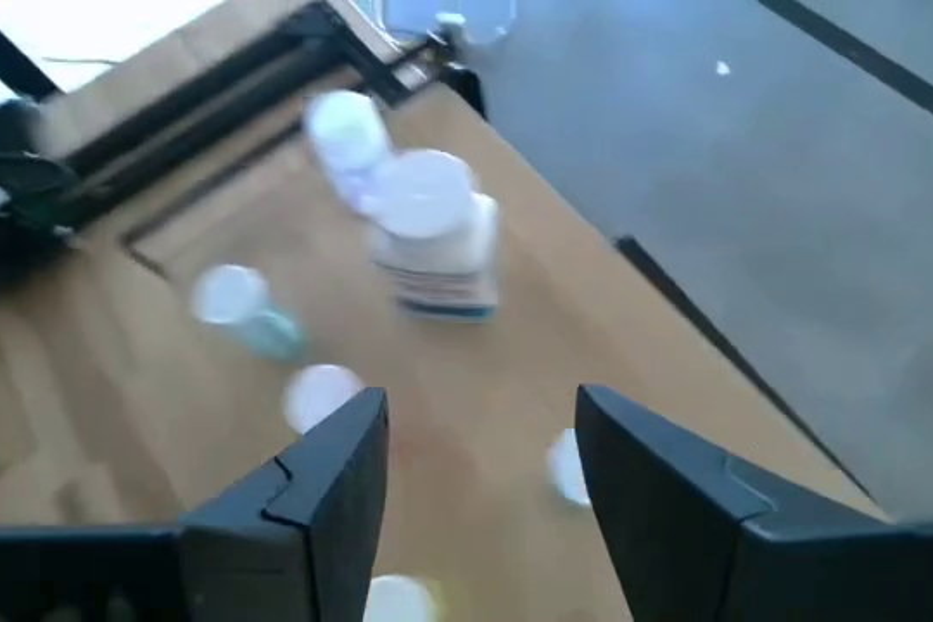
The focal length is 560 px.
A gripper closing on the bottle at x=432, y=235 needs an opening of about 50 millimetres.
The 3D distance between the white cap at x=325, y=386 and the bottle at x=432, y=235 comes to 67 millimetres.
